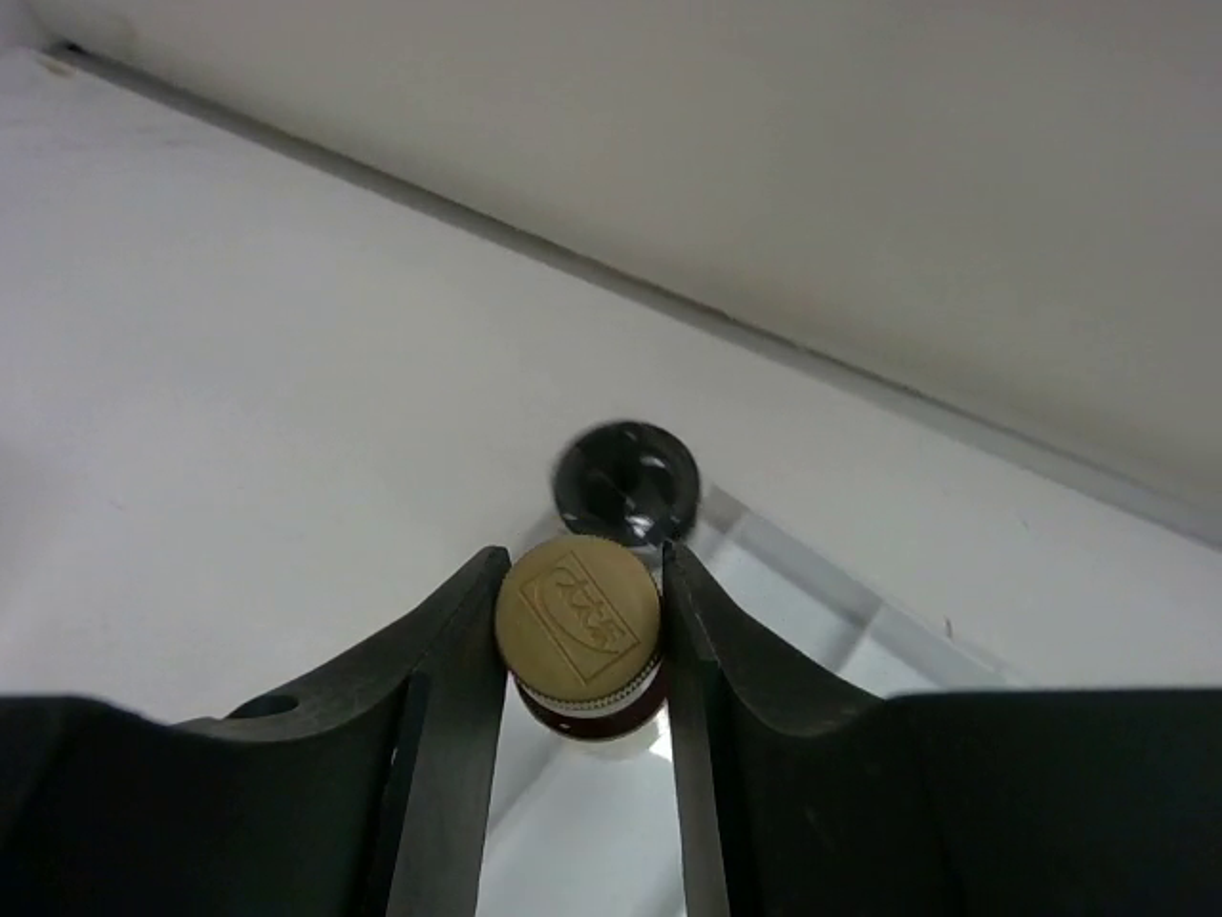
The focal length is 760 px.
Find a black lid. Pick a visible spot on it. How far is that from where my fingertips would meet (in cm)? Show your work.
Where the fingertips would meet: pixel (588, 561), depth ≈ 14.9 cm
Black lid: pixel (625, 486), depth ≈ 29.8 cm
Forward = object depth - fingertip depth = 29.8 - 14.9 = 14.9 cm
Right of the fingertips ≈ 0.9 cm
Down from the fingertips ≈ -1.1 cm
Straight-line distance = √(forward² + right² + down²) = √(14.9² + 0.9² + (-1.1)²) = 15.0 cm
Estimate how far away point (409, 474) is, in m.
0.43
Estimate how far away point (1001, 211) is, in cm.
35.8
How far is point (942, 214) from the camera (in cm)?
37.3
